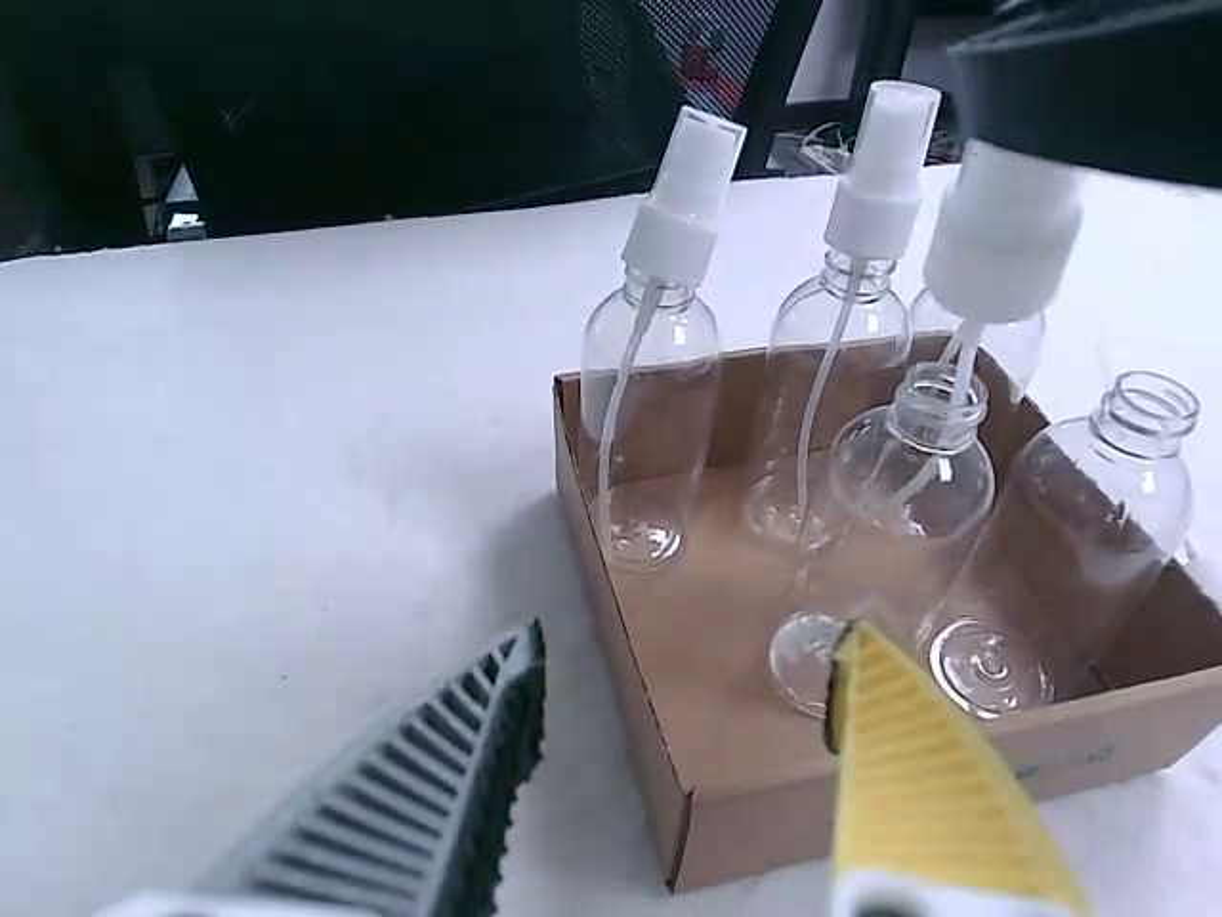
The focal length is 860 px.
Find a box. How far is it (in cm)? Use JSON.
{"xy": [690, 660], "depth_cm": 28.6}
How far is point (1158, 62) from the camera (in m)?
0.083
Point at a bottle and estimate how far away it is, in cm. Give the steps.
Location: (652, 344)
Edges: (586, 330), (719, 343)
Span in pixels = sqrt((719 - 586)**2 + (343 - 330)**2) = 134 px
Actual span ~ 4.0 cm
Depth = focal length * actual span / span in pixels = 860 * 4.0 / 134 = 25.7 cm
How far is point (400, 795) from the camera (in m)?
0.094
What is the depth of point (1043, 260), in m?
0.159
